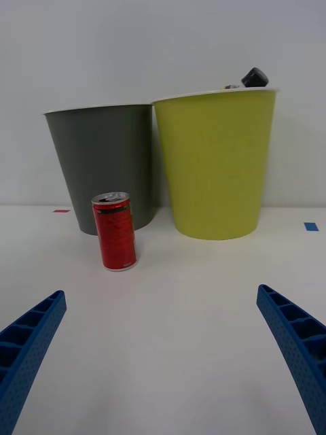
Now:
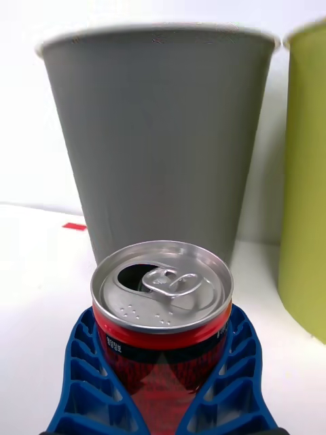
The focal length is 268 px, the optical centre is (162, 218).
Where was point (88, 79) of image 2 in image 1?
[68, 126]
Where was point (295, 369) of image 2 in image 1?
[171, 244]
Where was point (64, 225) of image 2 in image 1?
[54, 211]
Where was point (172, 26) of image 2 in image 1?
[98, 106]
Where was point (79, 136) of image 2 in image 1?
[64, 149]
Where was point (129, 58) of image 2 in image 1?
[83, 117]
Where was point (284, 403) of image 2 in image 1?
[162, 252]
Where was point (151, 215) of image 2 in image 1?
[101, 183]
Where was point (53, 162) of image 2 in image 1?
[42, 171]
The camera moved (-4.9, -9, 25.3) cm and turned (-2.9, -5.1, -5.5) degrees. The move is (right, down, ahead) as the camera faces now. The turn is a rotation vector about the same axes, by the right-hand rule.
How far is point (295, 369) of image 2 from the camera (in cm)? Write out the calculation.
Match in image 1: (171, 244)
Lens distortion: small
Without the rotation = (171, 244) rotated by (2.9, 5.1, 5.5) degrees = (193, 232)
Shift in y = 232 - 369 = -137 px
Pixels from centre = 232 - 218 = 14 px
Depth = (focal length * move down - pixels from centre * move ahead) / shift = (268 * (-9) - 14 * 25.3) / (-137) = (-2412 - 354.2) / (-137) = -2766.2 / (-137) = 20.2 cm
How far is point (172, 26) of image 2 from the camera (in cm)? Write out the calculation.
Match in image 1: (98, 106)
Lens distortion: small
Without the rotation = (98, 106) rotated by (2.9, 5.1, 5.5) degrees = (133, 87)
Shift in y = 87 - 26 = 61 px
Pixels from centre = 87 - 218 = -131 px
Depth = (focal length * move down - pixels from centre * move ahead) / shift = (268 * (-9) - (-131) * 25.3) / 61 = (-2412 - (-3314.3)) / 61 = 902.3 / 61 = 14.8 cm
